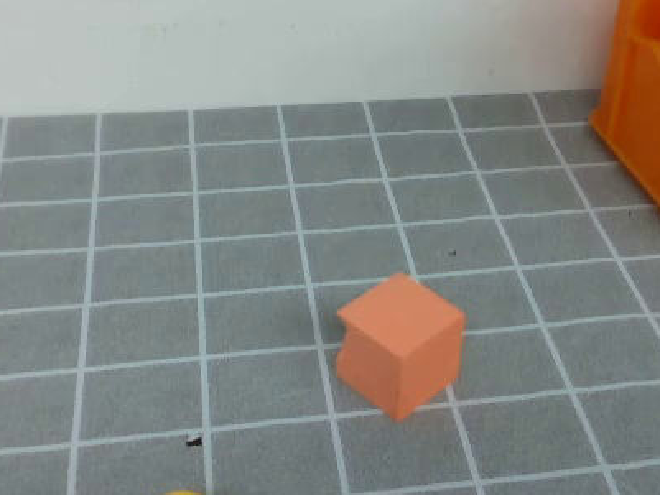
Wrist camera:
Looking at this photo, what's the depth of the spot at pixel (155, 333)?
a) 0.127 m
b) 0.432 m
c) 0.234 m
b
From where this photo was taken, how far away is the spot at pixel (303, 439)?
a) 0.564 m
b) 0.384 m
b
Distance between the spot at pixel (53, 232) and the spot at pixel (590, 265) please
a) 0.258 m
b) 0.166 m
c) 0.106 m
a
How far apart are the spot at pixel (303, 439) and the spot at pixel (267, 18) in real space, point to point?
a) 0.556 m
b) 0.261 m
b
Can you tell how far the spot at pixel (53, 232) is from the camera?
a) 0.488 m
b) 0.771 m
a
